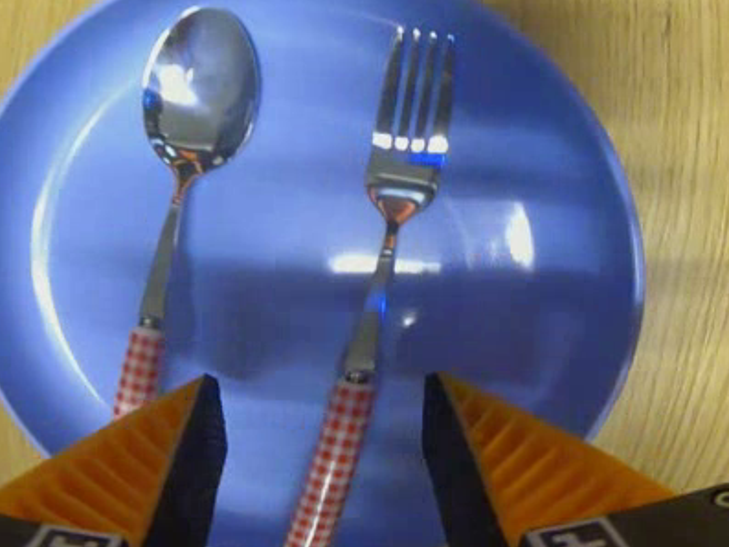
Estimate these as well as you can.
Input: Along the viewing direction, how far away is the fork at (381, 268)? Round it.
Output: Around 0.18 m
Input: What is the depth value of the spoon at (179, 195)? Round it.
Output: Around 0.19 m
Input: For the log: distance between the spoon at (179, 195) and the fork at (381, 268)? Round it.
Output: Around 0.07 m
Input: How far from the camera would you say the big blue plate at (524, 195) is? Round it.
Output: Around 0.17 m
Input: Give me the range from the camera to point (401, 538). Round it.
Output: Around 0.19 m
Input: Between point (85, 116) and the big blue plate at (524, 195), what's the distance? Round it.
Output: Around 0.15 m
Input: How far back from the lens is point (355, 224)? Round it.
Output: Around 0.18 m
Input: If you measured straight from point (270, 66) to point (355, 224) with a ruler, what would you get? Round it.
Output: Around 0.06 m
